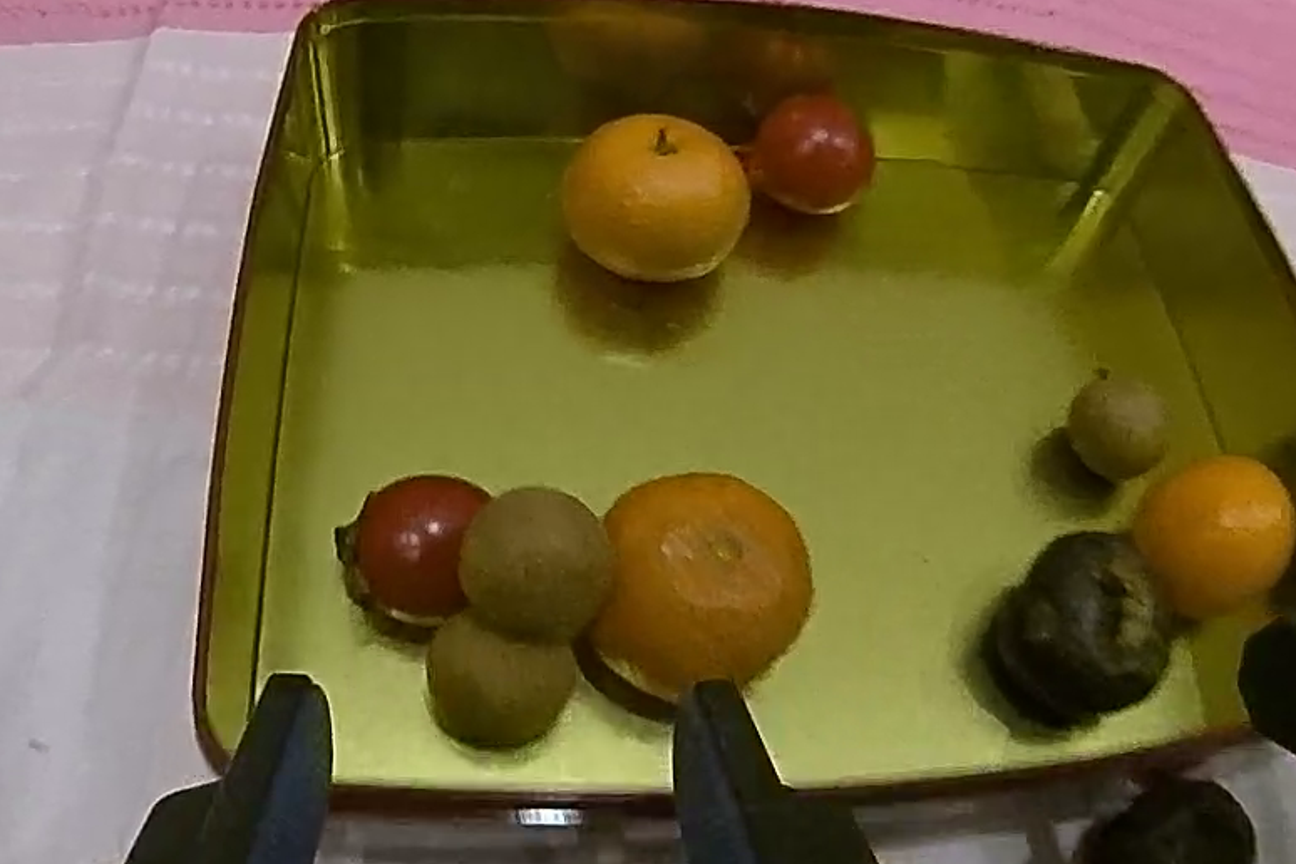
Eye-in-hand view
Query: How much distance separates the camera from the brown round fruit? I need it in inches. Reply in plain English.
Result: From the viewpoint of this photo, the brown round fruit is 6.7 inches away.
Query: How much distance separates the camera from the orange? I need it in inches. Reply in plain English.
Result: The orange sits 6.7 inches from the camera.
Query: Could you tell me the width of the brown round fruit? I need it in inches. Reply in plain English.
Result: In reality, the brown round fruit is 1.0 inches wide.
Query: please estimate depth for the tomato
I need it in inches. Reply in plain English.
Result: The range from the camera to the tomato is 7.1 inches.
